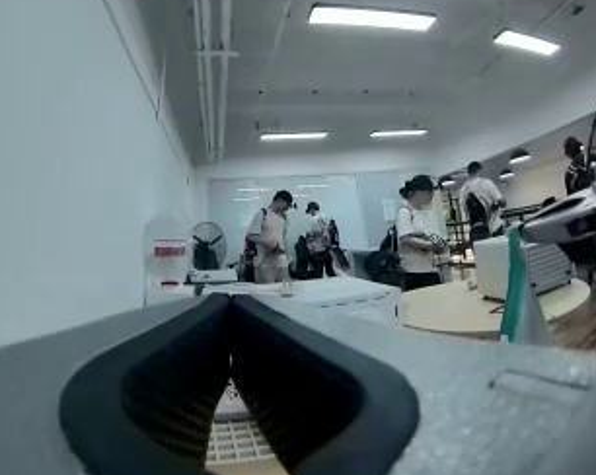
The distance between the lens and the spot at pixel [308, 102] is 5.23 metres.
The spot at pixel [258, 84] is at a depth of 4.44 metres.
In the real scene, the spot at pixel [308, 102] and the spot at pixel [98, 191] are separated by 5.02 metres, point to point.
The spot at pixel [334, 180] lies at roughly 5.53 metres from the camera.
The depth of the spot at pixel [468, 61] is 4.32 metres.
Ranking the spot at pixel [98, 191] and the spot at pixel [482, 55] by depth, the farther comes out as the spot at pixel [482, 55].
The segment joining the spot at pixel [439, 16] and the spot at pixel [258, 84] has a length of 2.97 metres.
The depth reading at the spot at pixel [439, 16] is 3.14 metres.
